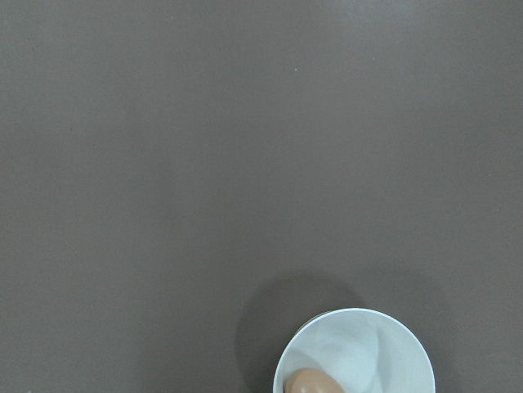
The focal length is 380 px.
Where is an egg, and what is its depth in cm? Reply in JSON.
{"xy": [306, 380], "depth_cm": 29.4}
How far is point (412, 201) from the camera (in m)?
0.335
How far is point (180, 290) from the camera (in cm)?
32.3
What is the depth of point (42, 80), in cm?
33.2
